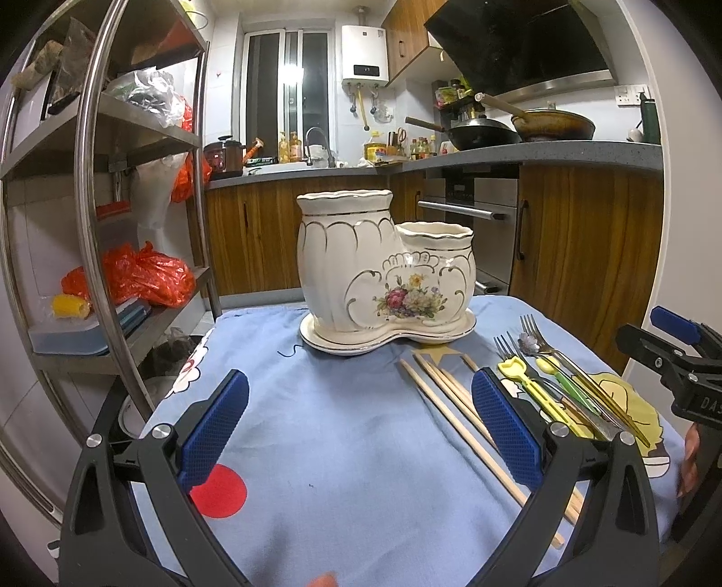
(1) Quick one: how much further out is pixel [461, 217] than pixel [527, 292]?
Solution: 26.3 centimeters.
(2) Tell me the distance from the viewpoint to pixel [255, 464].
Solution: 14.3 centimeters.
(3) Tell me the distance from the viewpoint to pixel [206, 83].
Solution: 135.3 centimeters.
